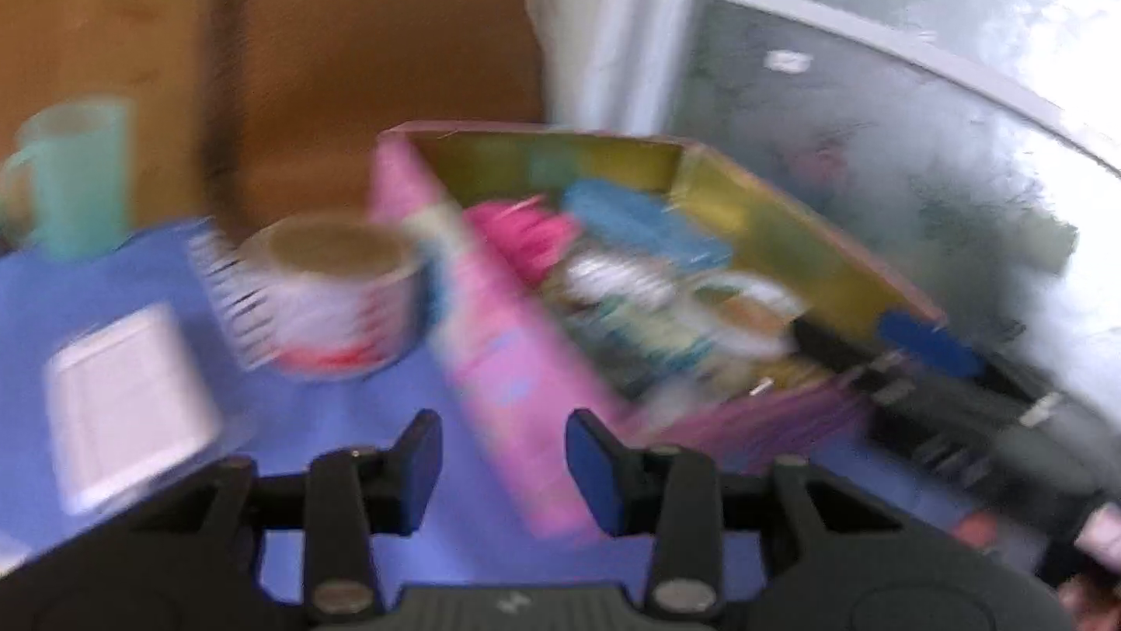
Operator: If the photo were rotated 90 degrees clockwise, which would be further right: the teal mug or the wide patterned tape roll?
Robot: the teal mug
Operator: Which direction would be a mistaken instruction for sliding from the white flat packet at pixel (x=127, y=393) over to the wide patterned tape roll in this image, left or right?
Robot: left
Operator: Sweeping a sheet leftward across the whole view, which ends up covered first: the wide patterned tape roll or the teal mug?
Robot: the wide patterned tape roll
Operator: Scanning sideways across the image, starting from which edge, left or right, would the teal mug turn up later?
Robot: right
